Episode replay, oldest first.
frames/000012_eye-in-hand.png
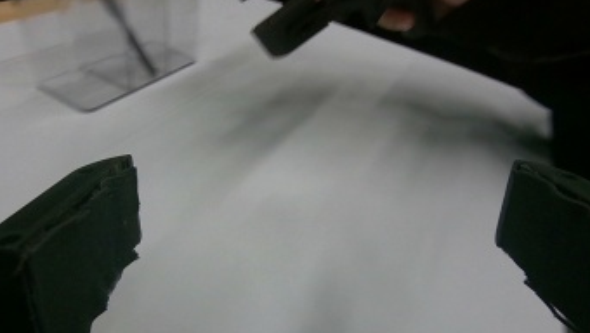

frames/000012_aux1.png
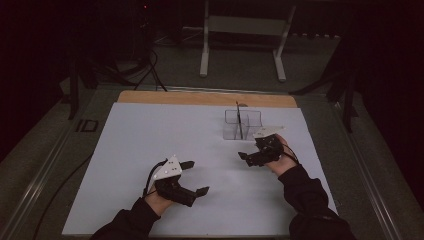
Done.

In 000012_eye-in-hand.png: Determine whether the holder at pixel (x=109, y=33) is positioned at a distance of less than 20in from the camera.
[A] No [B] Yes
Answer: B
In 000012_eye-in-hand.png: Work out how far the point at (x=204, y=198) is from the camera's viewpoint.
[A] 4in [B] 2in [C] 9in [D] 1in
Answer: C
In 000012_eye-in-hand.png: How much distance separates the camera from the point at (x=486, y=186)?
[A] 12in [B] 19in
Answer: A
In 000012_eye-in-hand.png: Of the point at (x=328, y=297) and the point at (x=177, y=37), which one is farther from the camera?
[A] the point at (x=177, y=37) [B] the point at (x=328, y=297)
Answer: A
